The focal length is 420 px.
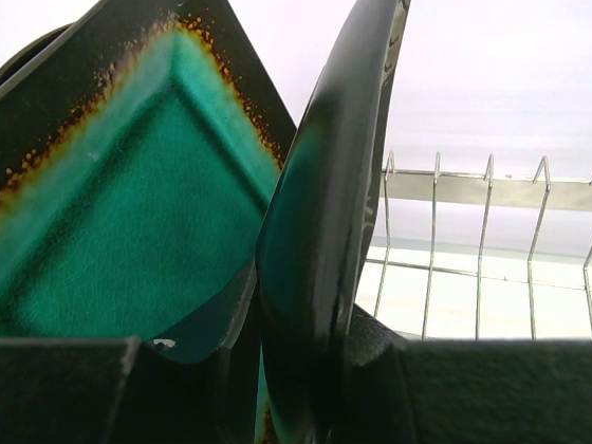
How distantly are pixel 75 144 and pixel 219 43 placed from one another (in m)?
0.09

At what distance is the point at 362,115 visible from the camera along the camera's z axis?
117 millimetres

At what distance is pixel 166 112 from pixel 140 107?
1.5 cm

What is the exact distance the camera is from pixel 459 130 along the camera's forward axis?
0.48m

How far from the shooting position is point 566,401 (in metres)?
0.03

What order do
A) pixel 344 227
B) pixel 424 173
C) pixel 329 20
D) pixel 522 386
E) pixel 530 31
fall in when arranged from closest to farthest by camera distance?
1. pixel 522 386
2. pixel 344 227
3. pixel 424 173
4. pixel 530 31
5. pixel 329 20

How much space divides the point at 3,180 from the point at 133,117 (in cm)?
5.7

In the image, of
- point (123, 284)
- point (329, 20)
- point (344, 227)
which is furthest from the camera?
point (329, 20)

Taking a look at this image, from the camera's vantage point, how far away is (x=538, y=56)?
39.8 centimetres

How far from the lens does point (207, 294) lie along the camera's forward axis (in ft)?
0.61

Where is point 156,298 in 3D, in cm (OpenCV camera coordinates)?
(-5.5, 3.0, 16.2)

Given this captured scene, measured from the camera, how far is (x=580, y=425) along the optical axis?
3.0cm

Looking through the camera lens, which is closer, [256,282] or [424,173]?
[256,282]

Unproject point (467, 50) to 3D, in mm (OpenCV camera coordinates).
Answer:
(171, -171, 411)

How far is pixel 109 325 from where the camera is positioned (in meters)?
0.14

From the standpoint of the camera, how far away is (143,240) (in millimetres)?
158

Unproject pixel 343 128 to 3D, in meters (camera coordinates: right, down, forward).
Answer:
(0.013, -0.026, 0.117)

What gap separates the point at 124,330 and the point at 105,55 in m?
0.10

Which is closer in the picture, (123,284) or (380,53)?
(380,53)

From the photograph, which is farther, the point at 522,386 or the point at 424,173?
the point at 424,173

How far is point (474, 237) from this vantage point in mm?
628

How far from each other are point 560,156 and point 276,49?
1.136 feet

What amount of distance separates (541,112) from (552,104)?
0.01m
